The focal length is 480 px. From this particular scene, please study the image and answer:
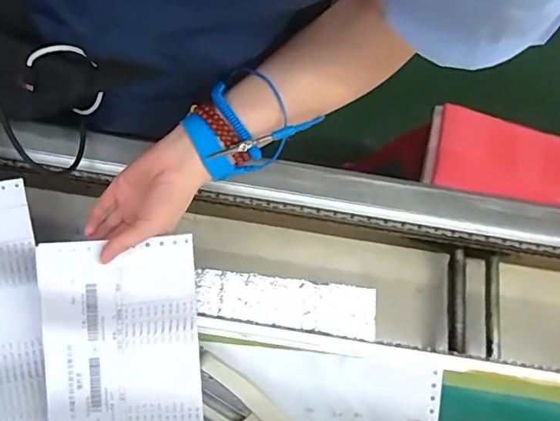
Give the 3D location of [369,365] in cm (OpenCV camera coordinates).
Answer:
(8.2, 15.5, 51.2)

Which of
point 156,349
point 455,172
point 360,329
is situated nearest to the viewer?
point 156,349

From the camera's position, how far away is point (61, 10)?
351mm

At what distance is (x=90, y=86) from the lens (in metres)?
0.417

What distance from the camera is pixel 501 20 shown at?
1.021 ft

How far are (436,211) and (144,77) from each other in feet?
1.144

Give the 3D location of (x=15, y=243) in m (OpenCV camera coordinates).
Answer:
(-0.254, 0.032, 0.417)

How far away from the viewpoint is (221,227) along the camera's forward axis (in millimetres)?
636

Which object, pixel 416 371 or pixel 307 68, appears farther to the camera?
pixel 416 371

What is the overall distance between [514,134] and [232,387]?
815 mm

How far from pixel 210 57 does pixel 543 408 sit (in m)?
0.533

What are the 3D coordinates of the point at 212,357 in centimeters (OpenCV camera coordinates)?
(-6.8, 14.2, 45.7)

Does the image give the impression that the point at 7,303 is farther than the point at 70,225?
No

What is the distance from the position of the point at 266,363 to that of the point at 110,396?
6.14 inches

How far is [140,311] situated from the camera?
41.3cm

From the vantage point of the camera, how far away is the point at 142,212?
387 millimetres

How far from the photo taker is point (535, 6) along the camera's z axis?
0.302m

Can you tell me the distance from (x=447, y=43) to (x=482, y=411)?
0.451m

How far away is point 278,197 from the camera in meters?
0.543

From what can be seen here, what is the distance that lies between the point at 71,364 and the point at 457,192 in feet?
1.514

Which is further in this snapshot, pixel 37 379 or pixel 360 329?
pixel 360 329

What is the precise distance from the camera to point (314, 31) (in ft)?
1.308

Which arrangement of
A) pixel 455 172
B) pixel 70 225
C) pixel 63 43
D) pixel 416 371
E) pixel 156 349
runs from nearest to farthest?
1. pixel 63 43
2. pixel 156 349
3. pixel 416 371
4. pixel 70 225
5. pixel 455 172
